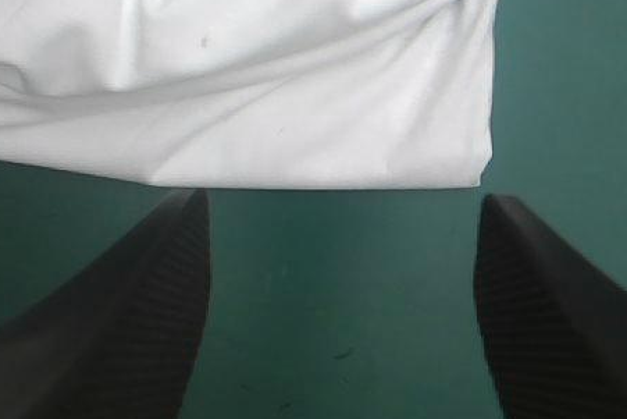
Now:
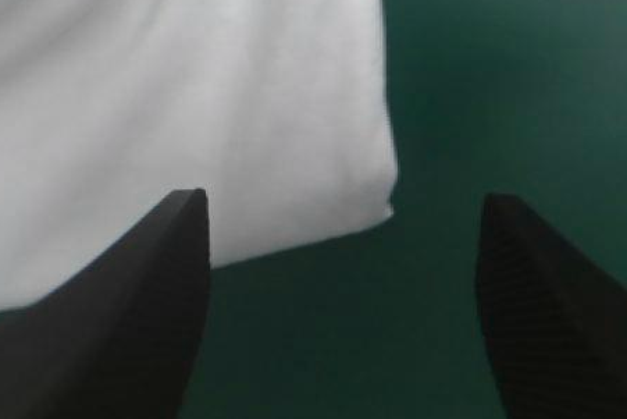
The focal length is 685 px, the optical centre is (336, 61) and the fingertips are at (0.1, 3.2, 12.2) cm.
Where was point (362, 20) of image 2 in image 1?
[485, 80]
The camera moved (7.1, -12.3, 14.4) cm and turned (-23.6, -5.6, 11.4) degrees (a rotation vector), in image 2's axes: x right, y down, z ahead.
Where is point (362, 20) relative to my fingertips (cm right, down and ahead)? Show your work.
Same point in image 1: (485, 80)
Lens distortion: small
Without the rotation = (485, 80) rotated by (23.6, 5.6, -11.4) degrees = (545, -260)
Parallax in y = -260 - 20 = -280 px
Pixels from centre = -260 - 61 = -321 px
Depth = (focal length · move down - pixels from centre · move ahead) / parallax = (685 · (-12.3) - (-321) · 14.4) / (-280) = (-8425.5 - (-4622.4)) / (-280) = -3803.1 / (-280) = 13.6 cm
Right of the camera = (x - centre x) · depth / focal length = (362 - 336) · 13.6 / 685 = 0.5 cm
Down from the camera = (y - centre y) · depth / focal length = (20 - 61) · 13.6 / 685 = -0.8 cm
Offset = (right, down, depth) - fingertips = (0.5, -0.8, 13.6) - (0.1, 3.2, 12.2) = (0.4, -4.0, 1.4) cm
Between the fingers? no
